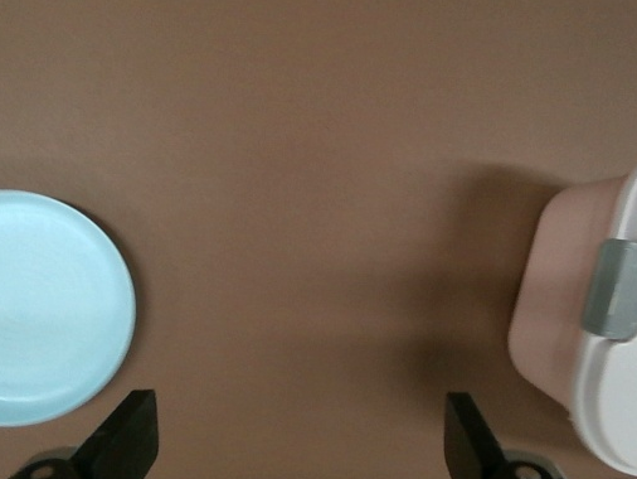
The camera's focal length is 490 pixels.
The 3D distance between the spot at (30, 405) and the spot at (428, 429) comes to 13.7 inches.
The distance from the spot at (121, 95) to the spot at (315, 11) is 7.2 inches.
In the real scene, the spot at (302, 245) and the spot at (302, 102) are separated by 5.0 inches, point to point.
